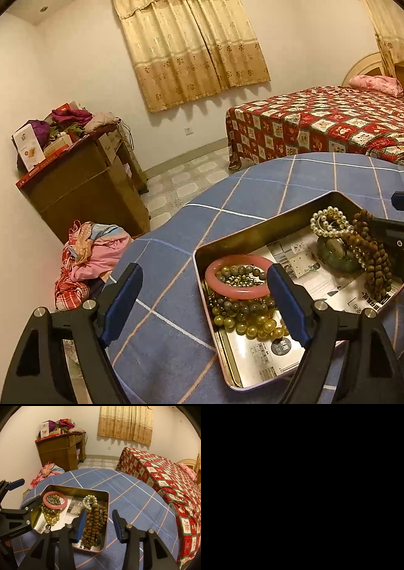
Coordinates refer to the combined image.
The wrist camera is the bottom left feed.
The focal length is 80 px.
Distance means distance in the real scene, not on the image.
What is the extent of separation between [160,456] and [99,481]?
5.321 ft

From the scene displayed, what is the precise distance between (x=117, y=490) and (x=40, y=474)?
116.5 centimetres

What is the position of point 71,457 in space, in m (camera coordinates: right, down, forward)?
(-0.419, -0.557, 1.097)

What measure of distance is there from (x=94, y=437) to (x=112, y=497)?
208.1cm

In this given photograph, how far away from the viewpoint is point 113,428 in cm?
143.9

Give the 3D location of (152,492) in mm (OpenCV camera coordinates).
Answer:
(231, 3, 265)

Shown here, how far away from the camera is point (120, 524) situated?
0.08 m

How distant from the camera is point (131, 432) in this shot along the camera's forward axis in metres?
1.44

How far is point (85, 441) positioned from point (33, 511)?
2.14 metres

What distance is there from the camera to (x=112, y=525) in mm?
185

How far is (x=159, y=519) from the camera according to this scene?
180 mm

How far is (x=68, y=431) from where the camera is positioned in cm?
102.0

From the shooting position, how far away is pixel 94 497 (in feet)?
0.60

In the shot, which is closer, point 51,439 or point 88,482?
point 88,482

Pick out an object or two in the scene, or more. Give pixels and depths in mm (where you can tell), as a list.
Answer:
- red patterned cover [169,481]
- cluttered wooden cabinet [60,447]: 872 mm
- blue checked tablecloth [132,497]: 255 mm
- pink bangle [55,506]
- metal tin [78,488]: 214 mm
- pearl bracelet [90,500]

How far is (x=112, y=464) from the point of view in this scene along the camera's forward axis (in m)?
1.90

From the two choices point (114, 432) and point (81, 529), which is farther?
point (114, 432)

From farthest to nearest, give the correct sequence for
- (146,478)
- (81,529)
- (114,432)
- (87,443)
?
(87,443), (114,432), (146,478), (81,529)
